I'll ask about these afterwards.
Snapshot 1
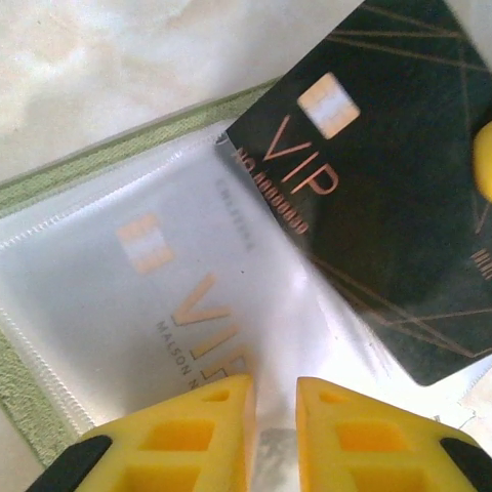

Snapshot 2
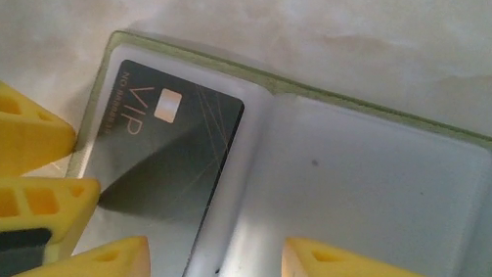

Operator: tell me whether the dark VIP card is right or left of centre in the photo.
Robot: left
